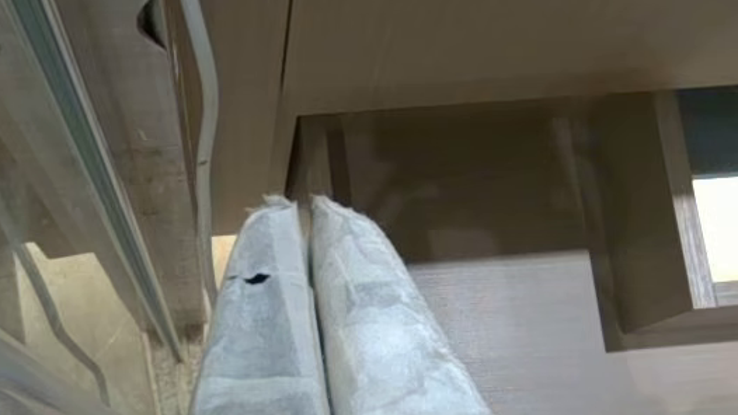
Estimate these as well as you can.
- what depth is the spot at <577, 178> at
Give it in m. A rough figure will do. Tell me briefly.
- About 0.80 meters from the camera.
- what depth is the spot at <533, 261> at
Give it in m. A rough figure will do. Tell me briefly.
- About 0.78 meters from the camera.
- what depth is the spot at <430, 138> at
Give it in m. A rough figure will do. Tell me briefly.
- About 0.79 meters from the camera.
- what depth is the spot at <696, 247> at
Give it in m. A rough figure will do. Tell me briefly.
- About 0.66 meters from the camera.
- what depth is the spot at <540, 171> at
Give it in m. A rough figure will do. Tell me briefly.
- About 0.80 meters from the camera.
- what depth is the spot at <359, 51> at
Give it in m. A rough figure will do. Tell me briefly.
- About 0.50 meters from the camera.
- How far from the camera would you say the spot at <237, 107> is (m)? A rough figure will do. Tell me briefly.
- The spot at <237, 107> sits about 0.54 meters away.
- How far off is the spot at <540, 171> from the spot at <696, 247> (m)? A rough figure will do. Tell me briefly.
- Roughly 0.17 meters in a straight line.
